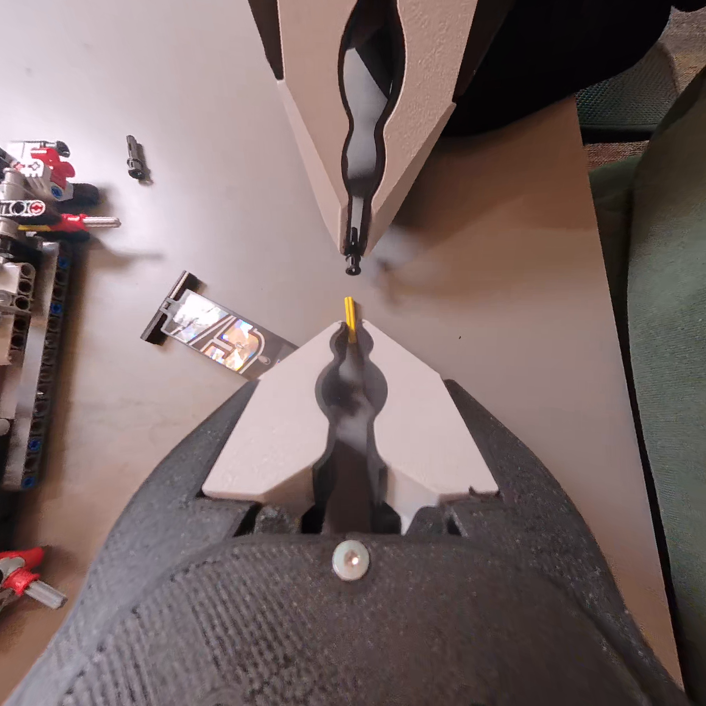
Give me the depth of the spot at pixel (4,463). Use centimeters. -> Around 13.7 cm
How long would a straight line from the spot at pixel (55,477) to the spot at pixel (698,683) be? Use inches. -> Around 11.7 in
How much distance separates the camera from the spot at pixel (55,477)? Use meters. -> Around 0.144 m
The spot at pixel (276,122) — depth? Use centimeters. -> Around 17.5 cm
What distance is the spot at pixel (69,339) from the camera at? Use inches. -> Around 6.1 in
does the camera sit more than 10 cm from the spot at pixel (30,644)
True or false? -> True
